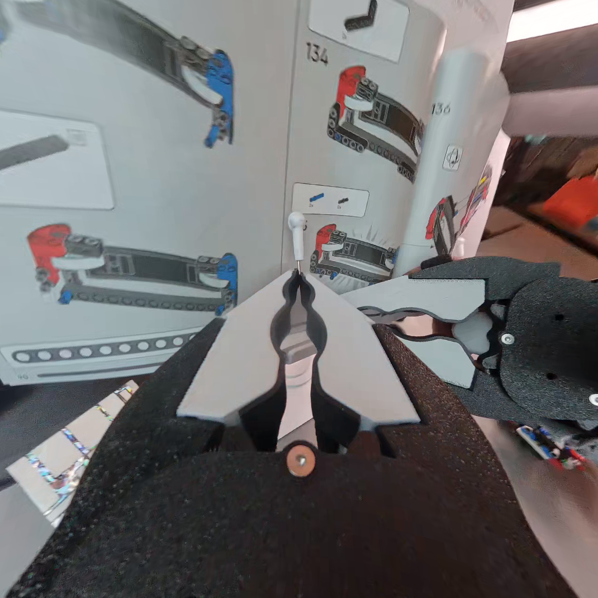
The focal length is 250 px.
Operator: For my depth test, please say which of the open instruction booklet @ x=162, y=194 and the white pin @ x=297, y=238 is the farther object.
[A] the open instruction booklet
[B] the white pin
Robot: [B]
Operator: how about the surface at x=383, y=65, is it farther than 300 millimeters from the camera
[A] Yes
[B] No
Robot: [B]
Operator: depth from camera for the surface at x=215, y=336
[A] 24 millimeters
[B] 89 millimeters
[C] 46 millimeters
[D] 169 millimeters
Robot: [B]
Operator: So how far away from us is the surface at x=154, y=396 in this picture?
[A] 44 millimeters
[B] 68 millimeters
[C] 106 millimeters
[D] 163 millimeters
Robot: [B]
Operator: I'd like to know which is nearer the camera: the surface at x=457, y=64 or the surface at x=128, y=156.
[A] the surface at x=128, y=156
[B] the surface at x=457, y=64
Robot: [A]
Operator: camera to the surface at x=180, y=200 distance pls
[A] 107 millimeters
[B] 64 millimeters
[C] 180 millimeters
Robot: [A]
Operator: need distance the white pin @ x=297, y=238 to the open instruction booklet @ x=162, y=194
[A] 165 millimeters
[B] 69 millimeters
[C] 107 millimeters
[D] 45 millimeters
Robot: [B]
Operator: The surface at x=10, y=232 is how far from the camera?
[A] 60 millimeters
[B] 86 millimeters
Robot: [B]
